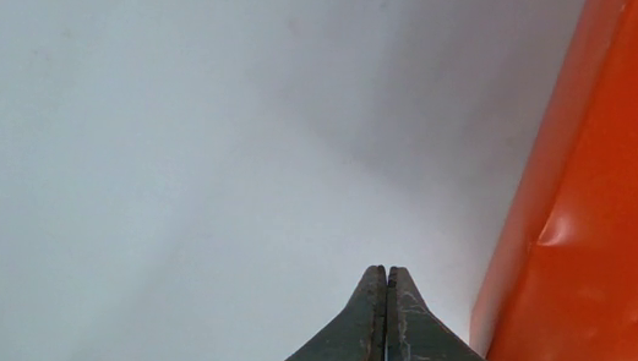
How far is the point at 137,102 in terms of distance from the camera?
199 millimetres

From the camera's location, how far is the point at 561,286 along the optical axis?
0.165 m

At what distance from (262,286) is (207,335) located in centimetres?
3.3

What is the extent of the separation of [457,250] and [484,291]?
0.018 metres

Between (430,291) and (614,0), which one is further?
(430,291)

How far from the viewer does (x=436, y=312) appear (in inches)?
7.10

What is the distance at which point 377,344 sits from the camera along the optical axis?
0.091 meters

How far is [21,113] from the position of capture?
214mm

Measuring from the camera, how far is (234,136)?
0.190m

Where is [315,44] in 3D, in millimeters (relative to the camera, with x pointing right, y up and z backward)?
(0, 44, -175)

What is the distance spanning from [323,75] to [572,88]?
79 millimetres

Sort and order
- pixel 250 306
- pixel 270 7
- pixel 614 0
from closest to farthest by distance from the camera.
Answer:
pixel 614 0
pixel 270 7
pixel 250 306

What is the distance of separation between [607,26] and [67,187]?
199 mm

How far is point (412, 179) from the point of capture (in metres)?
0.174

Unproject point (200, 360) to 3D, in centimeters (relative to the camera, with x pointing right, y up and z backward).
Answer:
(-4.7, -7.2, -21.5)

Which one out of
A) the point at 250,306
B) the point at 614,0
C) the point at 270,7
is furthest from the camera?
the point at 250,306

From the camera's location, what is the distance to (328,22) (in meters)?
0.172

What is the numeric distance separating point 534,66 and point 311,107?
0.238ft

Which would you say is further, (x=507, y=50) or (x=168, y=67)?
(x=168, y=67)

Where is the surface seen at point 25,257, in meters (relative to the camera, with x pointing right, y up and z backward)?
(-0.118, -0.032, -0.229)

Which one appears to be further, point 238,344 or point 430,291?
point 238,344

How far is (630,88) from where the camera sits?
15.4cm
